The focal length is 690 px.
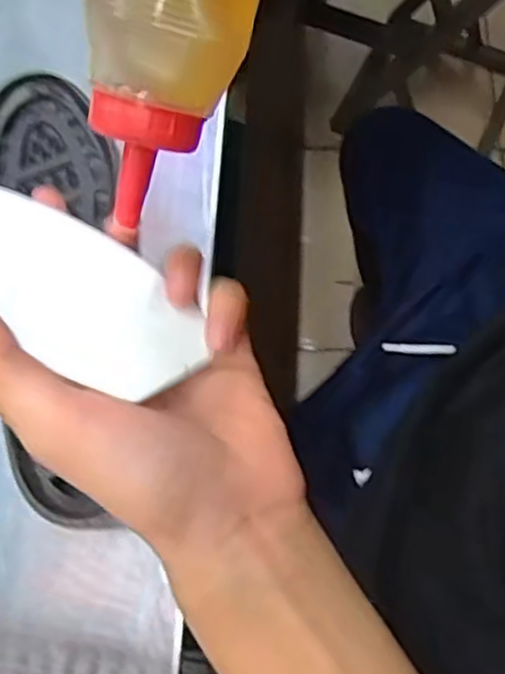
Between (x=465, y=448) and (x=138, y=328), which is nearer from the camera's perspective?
(x=138, y=328)

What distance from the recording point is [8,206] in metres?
0.28

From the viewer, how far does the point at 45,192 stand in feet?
0.95

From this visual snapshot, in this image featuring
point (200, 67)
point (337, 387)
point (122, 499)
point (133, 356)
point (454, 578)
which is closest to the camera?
point (200, 67)

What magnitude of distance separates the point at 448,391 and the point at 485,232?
6.10 inches

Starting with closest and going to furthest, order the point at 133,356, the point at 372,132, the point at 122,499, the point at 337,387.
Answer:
the point at 122,499
the point at 133,356
the point at 337,387
the point at 372,132

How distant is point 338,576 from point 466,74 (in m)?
1.25

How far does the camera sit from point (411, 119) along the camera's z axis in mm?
671

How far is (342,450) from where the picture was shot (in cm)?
46.6

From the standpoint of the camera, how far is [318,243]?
1333 millimetres

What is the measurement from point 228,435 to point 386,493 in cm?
16.7

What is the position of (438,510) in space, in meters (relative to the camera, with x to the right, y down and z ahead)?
(0.089, 0.082, 0.338)

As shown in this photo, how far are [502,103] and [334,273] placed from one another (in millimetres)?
484

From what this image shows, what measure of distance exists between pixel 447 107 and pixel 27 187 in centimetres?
108.7

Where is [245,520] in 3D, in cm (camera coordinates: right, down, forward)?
(-0.2, 6.0, 23.9)

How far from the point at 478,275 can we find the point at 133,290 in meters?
0.28

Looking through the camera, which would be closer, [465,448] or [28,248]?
[28,248]

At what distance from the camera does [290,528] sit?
0.814 feet

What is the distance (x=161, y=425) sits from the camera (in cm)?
23.7

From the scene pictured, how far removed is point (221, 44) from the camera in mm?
200

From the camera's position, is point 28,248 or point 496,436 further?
point 496,436

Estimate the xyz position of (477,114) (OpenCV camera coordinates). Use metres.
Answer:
(0.452, -0.445, 1.323)

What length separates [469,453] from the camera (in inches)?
13.55
